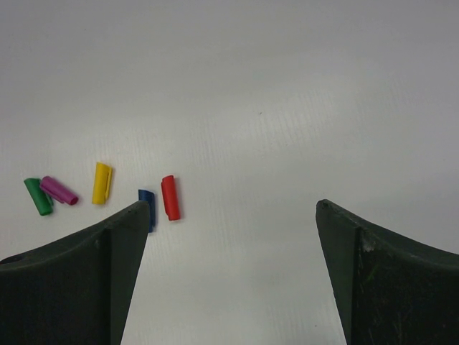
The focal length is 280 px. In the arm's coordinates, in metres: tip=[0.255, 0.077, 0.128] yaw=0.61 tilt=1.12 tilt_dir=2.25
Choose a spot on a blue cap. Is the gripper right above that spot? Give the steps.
Blue cap: pixel (145, 195)
Going straight down, the gripper lands at: (251, 220)
Error right in the picture: about -0.100 m
Error up in the picture: about 0.023 m
Picture right, in the arm's axes = (cos(yaw), sin(yaw)) = (cos(0.61), sin(0.61)) = (0.820, 0.573)
Picture up, in the arm's axes = (-sin(yaw), cos(yaw)) = (-0.573, 0.820)
Move = error right * picture right + error up * picture up = -0.100 * (0.820, 0.573) + 0.023 * (-0.573, 0.820) = (-0.095, -0.038) m
New position = tip + move = (0.255, 0.077) + (-0.095, -0.038) = (0.160, 0.039) m
Length of the move = sqrt((-0.095)^2 + (-0.038)^2) = 0.102 m
Lined up (within 0.02 m)? 0.102 >= 0.02, so no
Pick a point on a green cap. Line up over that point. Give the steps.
Green cap: pixel (44, 203)
Going straight down, the gripper lands at: (251, 220)
Error right in the picture: about -0.208 m
Error up in the picture: about 0.018 m
Picture right, in the arm's axes = (cos(yaw), sin(yaw)) = (cos(0.61), sin(0.61)) = (0.820, 0.573)
Picture up, in the arm's axes = (-sin(yaw), cos(yaw)) = (-0.573, 0.820)
Move = error right * picture right + error up * picture up = -0.208 * (0.820, 0.573) + 0.018 * (-0.573, 0.820) = (-0.181, -0.104) m
New position = tip + move = (0.255, 0.077) + (-0.181, -0.104) = (0.074, -0.027) m
Length of the move = sqrt((-0.181)^2 + (-0.104)^2) = 0.209 m
Lined up before the move (within 0.02 m)? 0.209 >= 0.02, so no
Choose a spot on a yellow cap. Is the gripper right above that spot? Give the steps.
Yellow cap: pixel (102, 179)
Going straight down, the gripper lands at: (251, 220)
Error right in the picture: about -0.145 m
Error up in the picture: about 0.040 m
Picture right, in the arm's axes = (cos(yaw), sin(yaw)) = (cos(0.61), sin(0.61)) = (0.820, 0.573)
Picture up, in the arm's axes = (-sin(yaw), cos(yaw)) = (-0.573, 0.820)
Move = error right * picture right + error up * picture up = -0.145 * (0.820, 0.573) + 0.040 * (-0.573, 0.820) = (-0.142, -0.050) m
New position = tip + move = (0.255, 0.077) + (-0.142, -0.050) = (0.113, 0.027) m
Length of the move = sqrt((-0.142)^2 + (-0.050)^2) = 0.151 m
Lined up (within 0.02 m)? 0.151 >= 0.02, so no
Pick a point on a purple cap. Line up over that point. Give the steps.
Purple cap: pixel (50, 186)
Going straight down, the gripper lands at: (251, 220)
Error right in the picture: about -0.201 m
Error up in the picture: about 0.034 m
Picture right, in the arm's axes = (cos(yaw), sin(yaw)) = (cos(0.61), sin(0.61)) = (0.820, 0.573)
Picture up, in the arm's axes = (-sin(yaw), cos(yaw)) = (-0.573, 0.820)
Move = error right * picture right + error up * picture up = -0.201 * (0.820, 0.573) + 0.034 * (-0.573, 0.820) = (-0.184, -0.087) m
New position = tip + move = (0.255, 0.077) + (-0.184, -0.087) = (0.071, -0.010) m
Length of the move = sqrt((-0.184)^2 + (-0.087)^2) = 0.204 m
Lined up before the move (within 0.02 m)? 0.204 >= 0.02, so no
